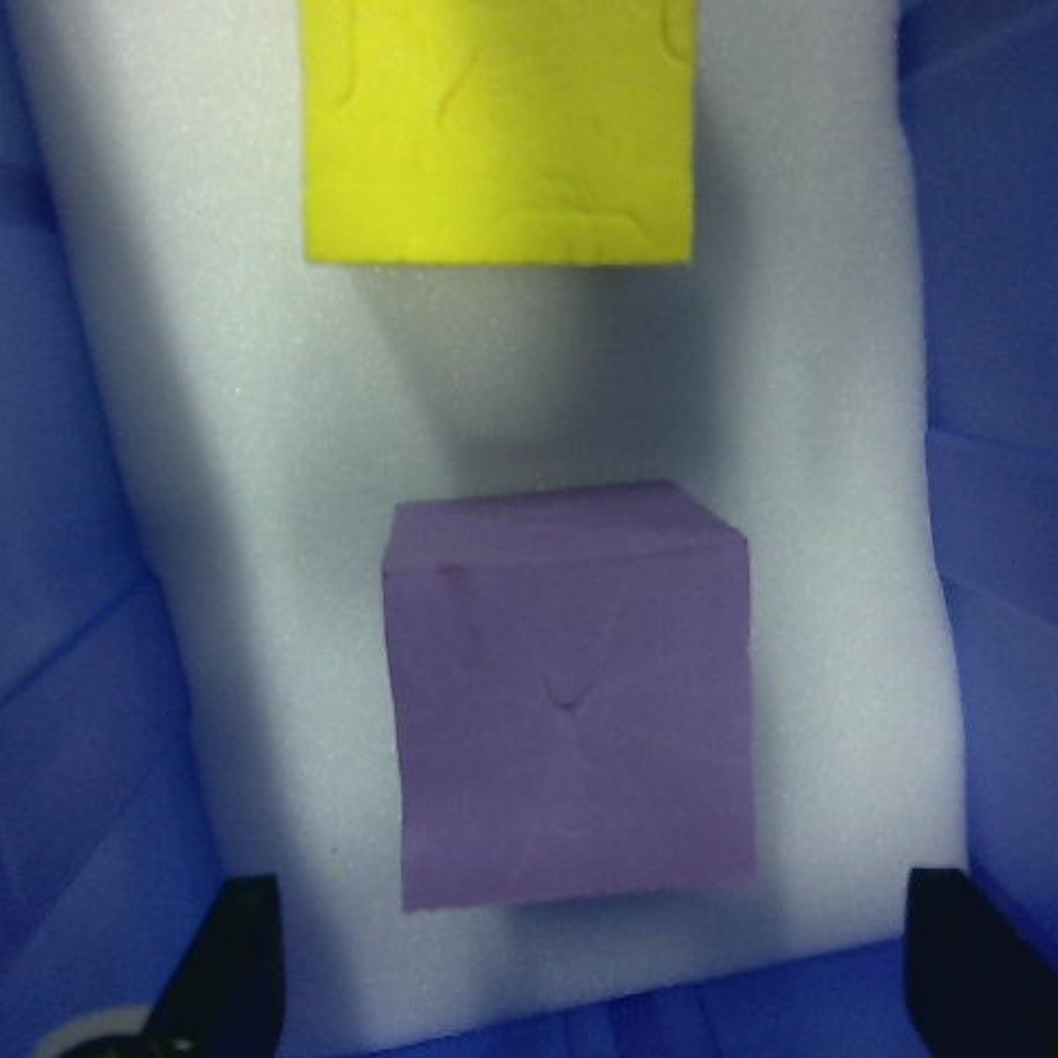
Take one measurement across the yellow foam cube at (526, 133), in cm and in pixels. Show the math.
Real size ≈ 5.6 cm
Endpoints: (305, 133), (693, 133)
Size in the image = 693 − 305 = 388 px
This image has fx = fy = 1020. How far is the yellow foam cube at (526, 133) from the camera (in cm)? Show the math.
Distance = focal length × real size ÷ size in the image = 1020 × 5.6 ÷ 388 = 14.7 cm
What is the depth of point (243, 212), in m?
0.21
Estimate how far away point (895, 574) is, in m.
0.23
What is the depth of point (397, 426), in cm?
22.0
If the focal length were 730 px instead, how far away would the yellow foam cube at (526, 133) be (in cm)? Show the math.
Distance = focal length × real size ÷ size in the image = 730 × 5.6 ÷ 388 = 10.5 cm
